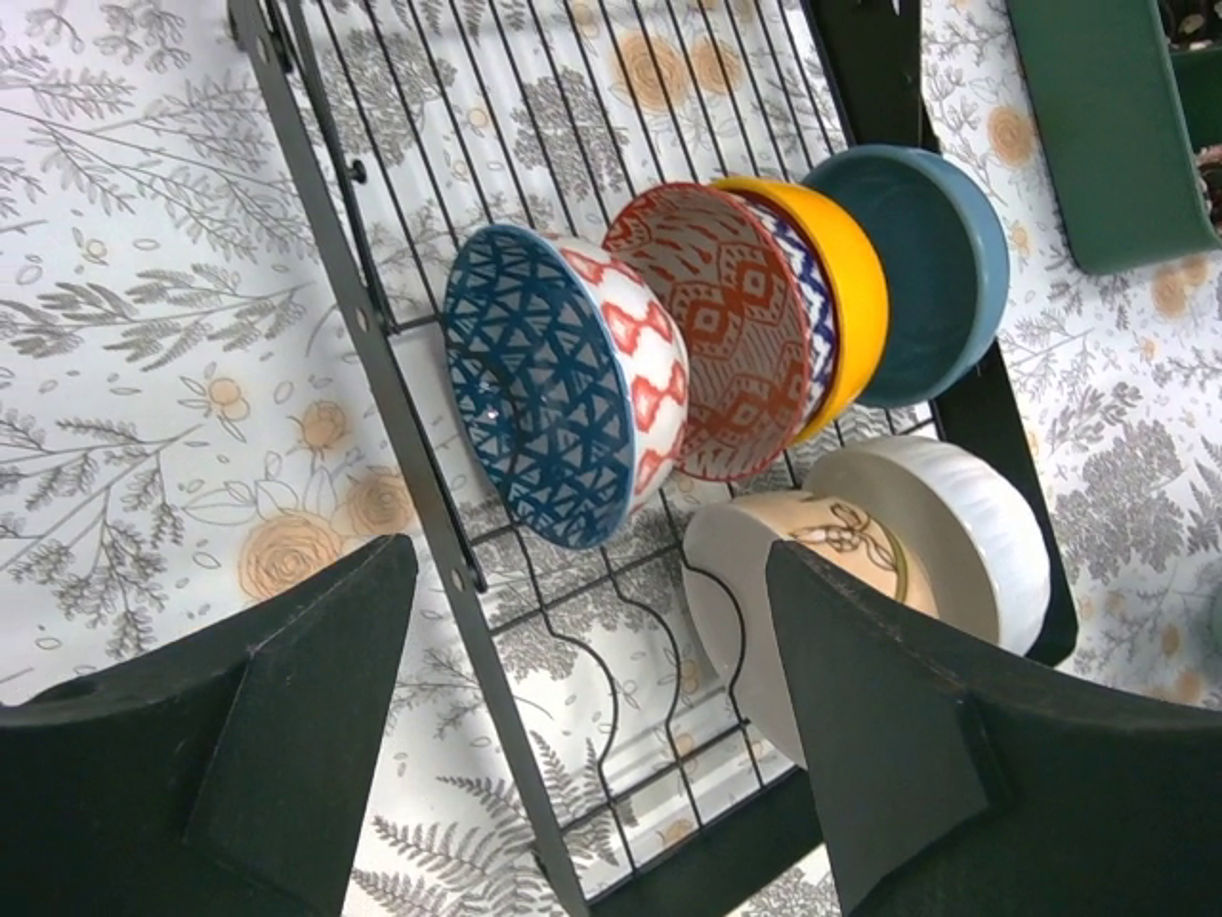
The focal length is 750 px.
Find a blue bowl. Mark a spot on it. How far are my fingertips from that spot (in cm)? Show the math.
Where the fingertips would meet: at (589, 556), depth: about 14.9 cm
Blue bowl: at (930, 224), depth: about 29.4 cm
Forward = object depth - fingertip depth = 29.4 - 14.9 = 14.5 cm
Right of the fingertips: about 13.4 cm
Down from the fingertips: about -11.3 cm
Distance = sqrt(forward^2 + right^2 + down^2) = sqrt(14.5^2 + 13.4^2 + (-11.3)^2) = 22.7 cm
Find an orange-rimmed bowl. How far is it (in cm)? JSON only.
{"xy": [846, 253], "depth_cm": 26.9}
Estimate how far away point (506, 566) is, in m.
0.328
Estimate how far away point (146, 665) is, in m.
0.084
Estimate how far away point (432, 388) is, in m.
0.318
